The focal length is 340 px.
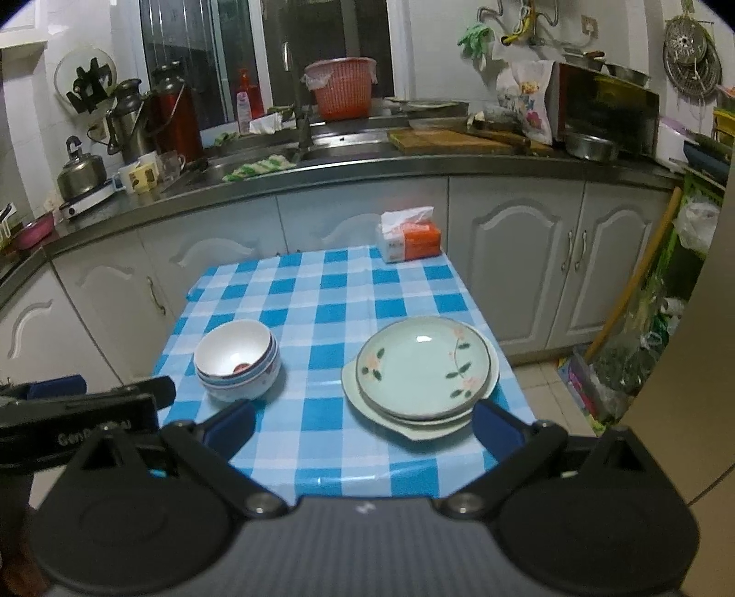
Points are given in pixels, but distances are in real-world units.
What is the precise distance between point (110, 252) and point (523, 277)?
120.4 centimetres

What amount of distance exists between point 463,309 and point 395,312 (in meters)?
0.12

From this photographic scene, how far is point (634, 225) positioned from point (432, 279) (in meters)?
0.76

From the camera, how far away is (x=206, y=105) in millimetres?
1095

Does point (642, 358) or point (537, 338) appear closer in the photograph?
point (642, 358)

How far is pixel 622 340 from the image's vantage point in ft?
2.93

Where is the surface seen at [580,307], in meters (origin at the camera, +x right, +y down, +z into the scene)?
(0.737, -0.045, 1.009)

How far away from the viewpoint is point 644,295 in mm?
875

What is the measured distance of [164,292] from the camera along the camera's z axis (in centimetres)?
86.5

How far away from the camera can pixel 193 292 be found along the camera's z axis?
726mm

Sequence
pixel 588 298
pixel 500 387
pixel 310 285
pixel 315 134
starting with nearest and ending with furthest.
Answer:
pixel 500 387 → pixel 310 285 → pixel 588 298 → pixel 315 134

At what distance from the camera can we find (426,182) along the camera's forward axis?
733 mm

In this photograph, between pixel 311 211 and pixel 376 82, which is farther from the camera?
pixel 376 82

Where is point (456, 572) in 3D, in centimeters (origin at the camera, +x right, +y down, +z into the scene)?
(1.3, 3.6, 3.8)

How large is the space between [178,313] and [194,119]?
0.67m

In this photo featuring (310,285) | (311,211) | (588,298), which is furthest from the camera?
(588,298)

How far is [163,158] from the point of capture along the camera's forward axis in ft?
2.87

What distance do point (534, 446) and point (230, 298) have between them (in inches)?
27.77

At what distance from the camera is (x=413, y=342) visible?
0.48 metres

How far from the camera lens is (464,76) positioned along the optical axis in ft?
3.19

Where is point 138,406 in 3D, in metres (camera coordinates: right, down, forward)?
(-0.105, 0.039, 0.128)

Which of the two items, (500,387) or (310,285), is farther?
(310,285)

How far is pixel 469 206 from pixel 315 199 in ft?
1.21
